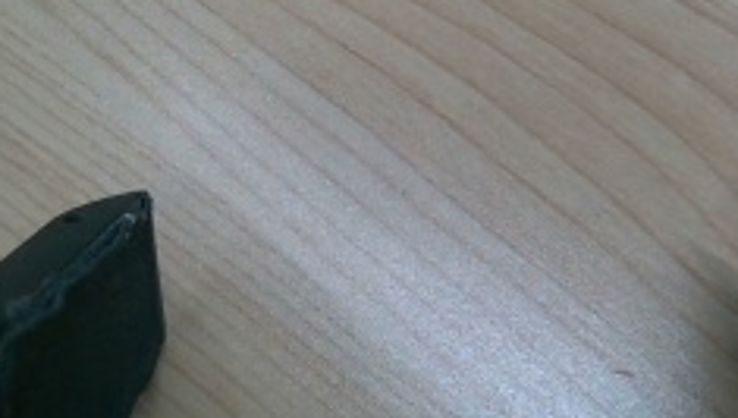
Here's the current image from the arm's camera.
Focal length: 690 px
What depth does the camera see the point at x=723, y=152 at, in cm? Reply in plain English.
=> Depth: 11.2 cm.
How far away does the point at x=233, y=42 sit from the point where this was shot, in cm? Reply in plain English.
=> It's about 12.6 cm away.
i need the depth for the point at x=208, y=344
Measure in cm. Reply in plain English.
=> Roughly 10.2 cm from the viewpoint.
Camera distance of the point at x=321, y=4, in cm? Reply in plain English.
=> I'd estimate 12.9 cm.
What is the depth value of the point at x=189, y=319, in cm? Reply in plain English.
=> Its depth is about 10.3 cm.
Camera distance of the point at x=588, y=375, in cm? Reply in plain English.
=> Somewhere near 9.7 cm.
